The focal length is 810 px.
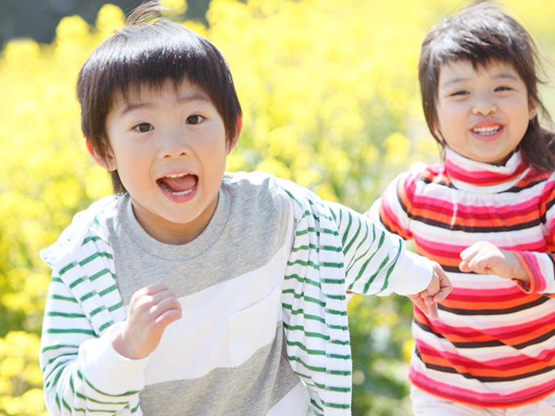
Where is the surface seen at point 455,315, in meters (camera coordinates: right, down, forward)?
(0.44, 0.26, 1.99)

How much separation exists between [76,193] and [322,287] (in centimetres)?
182

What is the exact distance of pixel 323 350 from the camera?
5.23 feet

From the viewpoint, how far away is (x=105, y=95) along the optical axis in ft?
4.88

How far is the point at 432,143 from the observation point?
153 inches

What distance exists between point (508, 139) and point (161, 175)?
96cm

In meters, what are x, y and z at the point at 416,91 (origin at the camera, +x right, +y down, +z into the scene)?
(0.79, -0.66, 4.66)

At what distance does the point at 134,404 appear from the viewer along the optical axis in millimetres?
1421

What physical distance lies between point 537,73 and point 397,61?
227 centimetres

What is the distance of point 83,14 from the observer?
64.3ft

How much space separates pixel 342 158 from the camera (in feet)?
11.6

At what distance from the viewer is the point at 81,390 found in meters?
1.28

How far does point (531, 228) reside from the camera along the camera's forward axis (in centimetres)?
196

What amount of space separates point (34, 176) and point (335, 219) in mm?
2166

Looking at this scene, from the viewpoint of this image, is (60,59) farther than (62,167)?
Yes

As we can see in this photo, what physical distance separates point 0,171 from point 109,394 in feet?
9.04

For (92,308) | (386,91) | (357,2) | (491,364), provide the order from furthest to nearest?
(357,2)
(386,91)
(491,364)
(92,308)

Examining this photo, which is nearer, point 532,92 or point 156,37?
point 156,37

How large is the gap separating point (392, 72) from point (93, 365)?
10.8 feet

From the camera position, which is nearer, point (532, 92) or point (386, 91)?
point (532, 92)

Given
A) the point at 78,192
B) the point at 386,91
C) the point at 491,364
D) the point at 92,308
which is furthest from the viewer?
the point at 386,91

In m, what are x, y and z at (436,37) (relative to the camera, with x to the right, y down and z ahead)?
(0.42, -0.44, 2.14)

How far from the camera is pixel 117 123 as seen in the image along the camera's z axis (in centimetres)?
148
